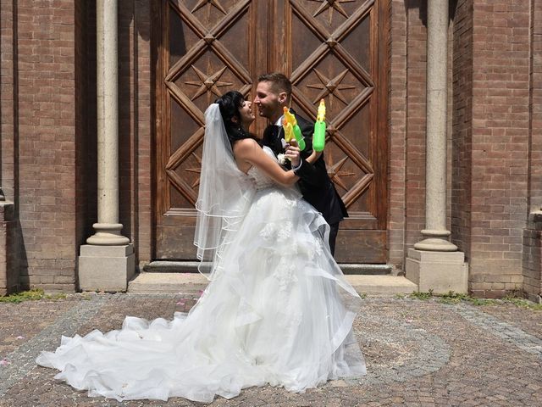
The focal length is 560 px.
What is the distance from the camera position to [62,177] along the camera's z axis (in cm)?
696

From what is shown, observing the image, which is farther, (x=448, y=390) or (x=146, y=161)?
(x=146, y=161)

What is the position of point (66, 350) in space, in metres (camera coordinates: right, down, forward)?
(-1.60, 1.15, 4.38)

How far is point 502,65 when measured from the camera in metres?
7.01

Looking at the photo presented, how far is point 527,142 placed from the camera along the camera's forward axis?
7.04 m

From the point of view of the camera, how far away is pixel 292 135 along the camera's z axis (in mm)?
3857

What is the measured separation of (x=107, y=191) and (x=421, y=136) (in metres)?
4.26

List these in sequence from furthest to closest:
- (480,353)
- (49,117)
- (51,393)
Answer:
(49,117) → (480,353) → (51,393)

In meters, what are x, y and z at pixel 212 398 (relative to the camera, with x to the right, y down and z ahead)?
(-0.38, 1.24, 3.58)

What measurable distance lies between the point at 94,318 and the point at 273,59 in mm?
4267

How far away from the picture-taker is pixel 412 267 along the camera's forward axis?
24.4 ft

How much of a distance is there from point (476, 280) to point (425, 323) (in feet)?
5.47

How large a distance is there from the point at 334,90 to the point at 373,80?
572mm

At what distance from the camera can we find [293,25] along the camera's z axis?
792 centimetres

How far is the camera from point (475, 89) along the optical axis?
697 centimetres

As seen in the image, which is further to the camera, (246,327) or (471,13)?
(471,13)

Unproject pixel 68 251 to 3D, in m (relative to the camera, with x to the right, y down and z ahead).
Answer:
(-2.53, 0.60, 7.00)

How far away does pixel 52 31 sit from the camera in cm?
694

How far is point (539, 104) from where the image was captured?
697 cm

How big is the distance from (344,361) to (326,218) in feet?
3.59

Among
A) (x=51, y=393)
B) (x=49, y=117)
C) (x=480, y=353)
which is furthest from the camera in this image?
(x=49, y=117)

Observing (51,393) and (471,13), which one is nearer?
(51,393)

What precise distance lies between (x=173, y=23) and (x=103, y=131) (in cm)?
187
